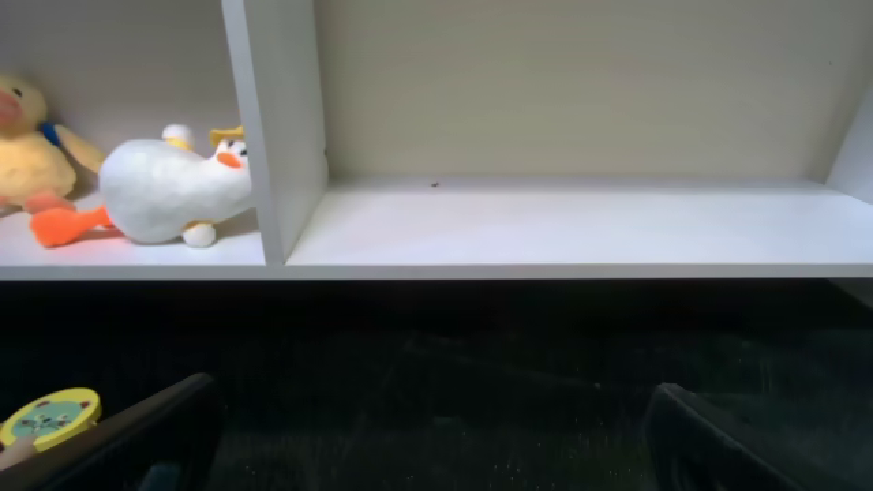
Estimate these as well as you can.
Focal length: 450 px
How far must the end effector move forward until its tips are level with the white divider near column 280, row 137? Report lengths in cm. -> The white divider near column 280, row 137: 24.1 centimetres.
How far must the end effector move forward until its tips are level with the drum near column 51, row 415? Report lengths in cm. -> The drum near column 51, row 415: 12.0 centimetres.
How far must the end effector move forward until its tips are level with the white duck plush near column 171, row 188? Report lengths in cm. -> The white duck plush near column 171, row 188: 22.0 centimetres.
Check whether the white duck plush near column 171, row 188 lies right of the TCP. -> No.
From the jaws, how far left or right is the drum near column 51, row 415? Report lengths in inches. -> 9.7 inches left or so.
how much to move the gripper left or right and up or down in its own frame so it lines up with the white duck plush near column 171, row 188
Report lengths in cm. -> Move the gripper 19.0 centimetres left and 3.7 centimetres down.
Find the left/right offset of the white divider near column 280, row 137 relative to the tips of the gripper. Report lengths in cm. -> I'd say 11.4 centimetres left.
